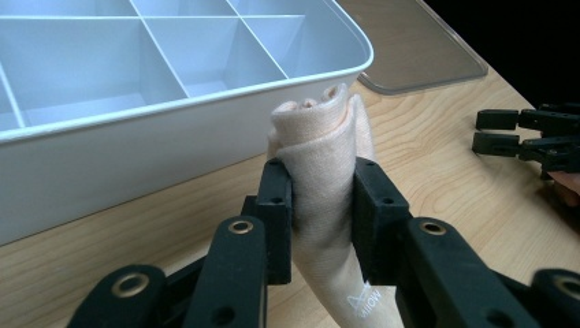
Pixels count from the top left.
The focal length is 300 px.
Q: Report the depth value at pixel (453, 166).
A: 29.6 centimeters from the camera.
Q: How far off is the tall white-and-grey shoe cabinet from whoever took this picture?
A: I'd need a view that shows the tall white-and-grey shoe cabinet, and this one doesn't.
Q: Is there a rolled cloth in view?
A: Yes.
